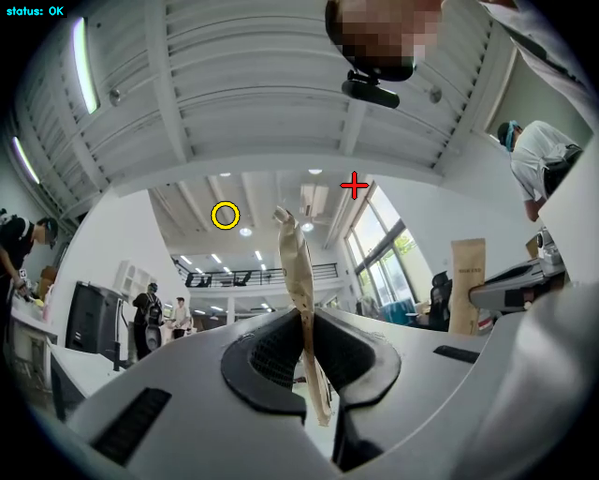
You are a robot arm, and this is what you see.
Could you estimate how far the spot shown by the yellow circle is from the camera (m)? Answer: The depth is 5.90 m.
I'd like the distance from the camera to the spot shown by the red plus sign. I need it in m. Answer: 4.35 m, roughly.
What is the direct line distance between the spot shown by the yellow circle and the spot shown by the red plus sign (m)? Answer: 5.48 m or so.
